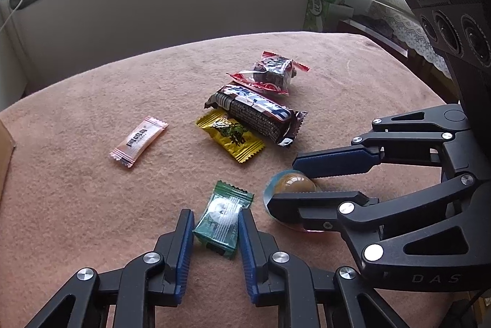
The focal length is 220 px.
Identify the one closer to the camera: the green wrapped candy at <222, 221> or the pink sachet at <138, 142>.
green wrapped candy
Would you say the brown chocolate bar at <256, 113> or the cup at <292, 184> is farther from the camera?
brown chocolate bar
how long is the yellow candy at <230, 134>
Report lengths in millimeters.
50
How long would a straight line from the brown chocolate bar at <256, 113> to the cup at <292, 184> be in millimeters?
62
